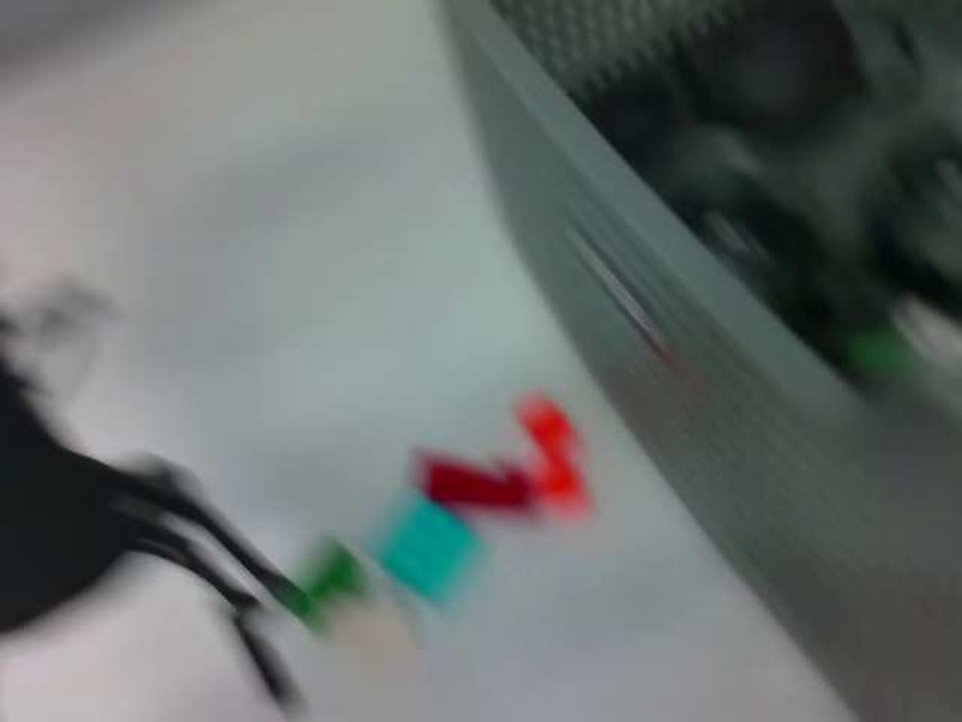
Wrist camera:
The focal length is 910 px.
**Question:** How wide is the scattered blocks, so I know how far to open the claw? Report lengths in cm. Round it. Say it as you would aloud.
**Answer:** four centimetres

